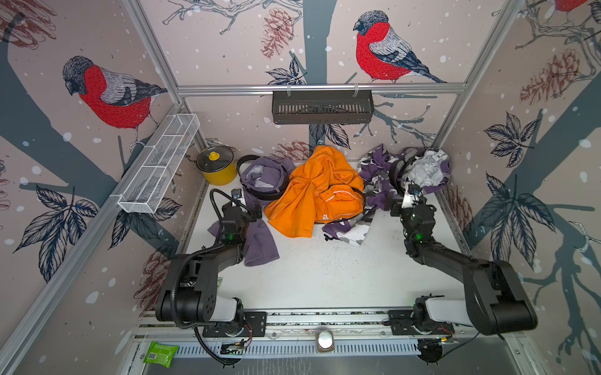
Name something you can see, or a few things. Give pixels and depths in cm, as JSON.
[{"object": "white wire mesh shelf", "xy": [156, 165], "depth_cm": 79.1}, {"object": "green wipes packet", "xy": [158, 353], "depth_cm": 68.6}, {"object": "black hanging basket", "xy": [297, 107], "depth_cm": 108.2}]
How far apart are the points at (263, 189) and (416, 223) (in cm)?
62.1
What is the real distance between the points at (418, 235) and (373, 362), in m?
0.405
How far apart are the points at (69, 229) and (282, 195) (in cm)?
65.7
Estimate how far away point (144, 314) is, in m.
0.772
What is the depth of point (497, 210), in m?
0.790
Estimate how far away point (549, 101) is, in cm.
60.1
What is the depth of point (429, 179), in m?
1.104
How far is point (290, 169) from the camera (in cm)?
112.9
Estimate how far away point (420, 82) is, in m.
0.946
